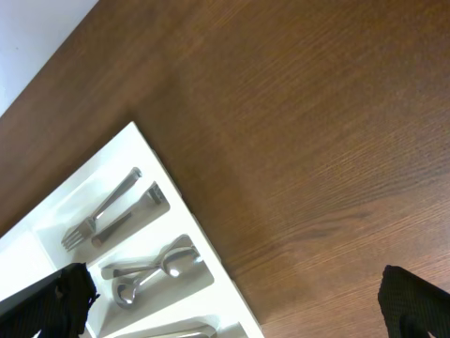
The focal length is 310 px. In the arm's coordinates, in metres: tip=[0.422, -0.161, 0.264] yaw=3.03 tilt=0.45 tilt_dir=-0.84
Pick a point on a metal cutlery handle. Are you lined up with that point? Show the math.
Metal cutlery handle: pixel (135, 175)
Going straight down, the gripper lands at: (316, 169)
Error right in the picture ≈ -0.245 m
Error up in the picture ≈ -0.019 m
Picture right, in the arm's axes = (cos(yaw), sin(yaw)) = (cos(3.03), sin(3.03)) = (-0.994, 0.111)
Picture up, in the arm's axes = (-sin(yaw), cos(yaw)) = (-0.111, -0.994)
Move = error right × picture right + error up × picture up = -0.245 × (-0.994, 0.111) + (-0.019) × (-0.111, -0.994) = (0.246, -0.008) m
Goal = tip + move = (0.422, -0.161) + (0.246, -0.008) = (0.668, -0.169) m
Length of the move = √(0.246² + (-0.008)²) = 0.246 m
Lined up (within 0.02 m)? 0.246 ≥ 0.02, so no
